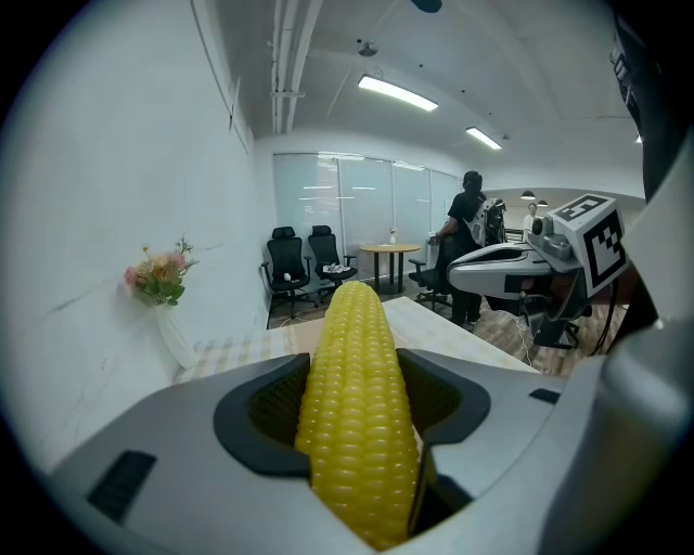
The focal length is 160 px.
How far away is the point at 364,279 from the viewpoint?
3001mm

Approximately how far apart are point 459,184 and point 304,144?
145.39 inches

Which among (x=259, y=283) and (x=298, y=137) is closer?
(x=259, y=283)

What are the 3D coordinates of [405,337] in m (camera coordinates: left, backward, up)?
(-0.178, -0.475, -0.192)

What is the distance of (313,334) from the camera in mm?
525

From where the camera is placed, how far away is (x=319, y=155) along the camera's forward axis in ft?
7.24

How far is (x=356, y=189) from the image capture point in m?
2.54

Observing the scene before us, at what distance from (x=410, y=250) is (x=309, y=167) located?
1.94 meters

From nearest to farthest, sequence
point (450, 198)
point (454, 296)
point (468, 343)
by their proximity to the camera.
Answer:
point (468, 343) → point (454, 296) → point (450, 198)

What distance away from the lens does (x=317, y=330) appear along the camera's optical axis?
1.797 ft

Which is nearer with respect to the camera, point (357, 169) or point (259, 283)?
point (259, 283)

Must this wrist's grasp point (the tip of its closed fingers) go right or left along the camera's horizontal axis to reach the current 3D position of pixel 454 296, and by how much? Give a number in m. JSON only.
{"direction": "right", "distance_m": 1.029}

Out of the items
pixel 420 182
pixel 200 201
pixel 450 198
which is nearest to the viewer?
pixel 200 201

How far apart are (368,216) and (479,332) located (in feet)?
7.70

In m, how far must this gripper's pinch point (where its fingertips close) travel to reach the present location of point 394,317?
0.52

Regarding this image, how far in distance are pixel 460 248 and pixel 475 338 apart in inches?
44.16

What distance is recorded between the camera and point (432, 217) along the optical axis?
3.24m

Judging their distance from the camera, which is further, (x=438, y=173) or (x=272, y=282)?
(x=438, y=173)

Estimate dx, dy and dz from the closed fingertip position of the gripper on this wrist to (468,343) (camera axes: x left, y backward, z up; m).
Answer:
(-0.353, -0.293, -0.147)

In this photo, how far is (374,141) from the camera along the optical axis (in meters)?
2.40

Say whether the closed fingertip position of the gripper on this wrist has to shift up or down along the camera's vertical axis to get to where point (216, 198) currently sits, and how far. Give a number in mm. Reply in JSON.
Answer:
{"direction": "up", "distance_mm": 515}

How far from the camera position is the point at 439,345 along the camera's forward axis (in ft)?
1.37

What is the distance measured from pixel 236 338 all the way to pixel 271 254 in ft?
6.08

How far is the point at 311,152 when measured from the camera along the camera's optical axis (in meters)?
2.13

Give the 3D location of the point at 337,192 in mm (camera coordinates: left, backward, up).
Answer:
(150, -2458, 1333)

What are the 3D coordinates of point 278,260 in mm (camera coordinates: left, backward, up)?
(958, -2180, 210)

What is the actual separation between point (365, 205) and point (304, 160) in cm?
122.6
